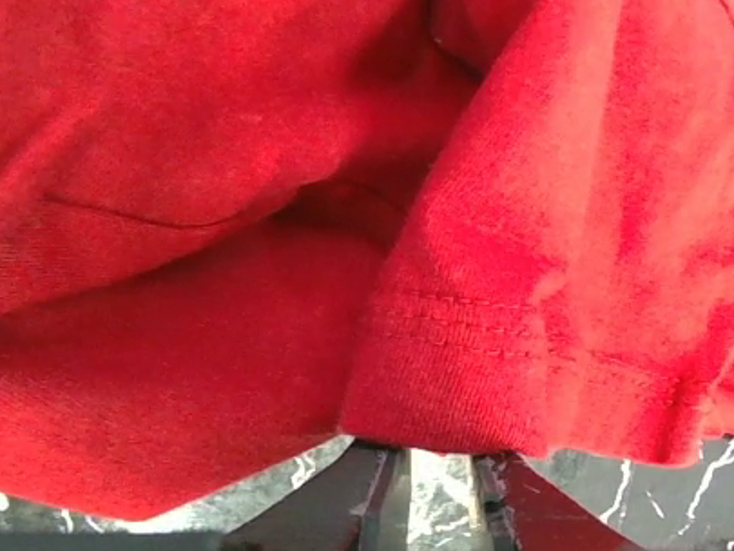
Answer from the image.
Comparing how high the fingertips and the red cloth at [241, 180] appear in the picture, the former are lower.
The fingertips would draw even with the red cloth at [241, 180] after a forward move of 3.1 cm.
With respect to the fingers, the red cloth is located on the left.
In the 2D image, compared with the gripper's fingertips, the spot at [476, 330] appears higher.
